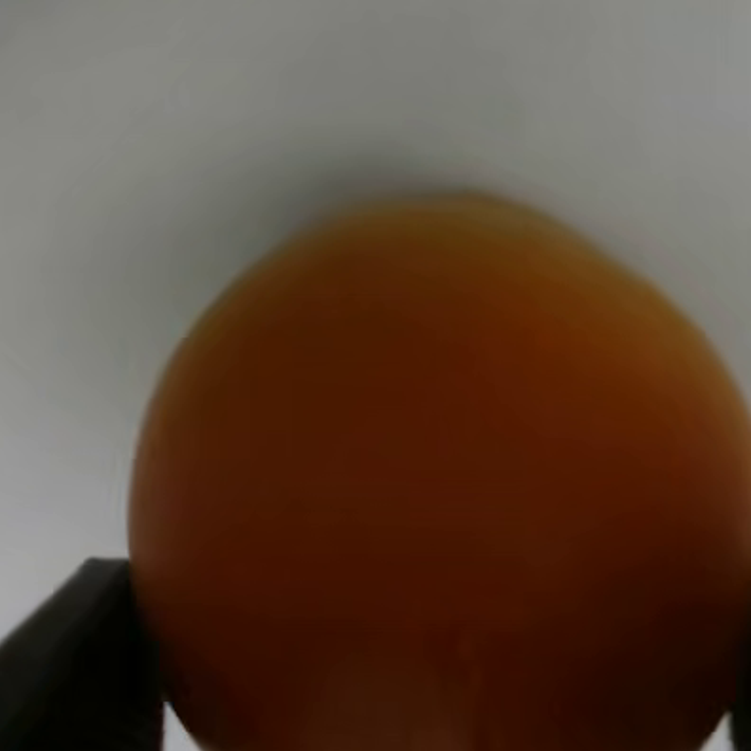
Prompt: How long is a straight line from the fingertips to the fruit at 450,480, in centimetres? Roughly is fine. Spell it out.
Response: four centimetres

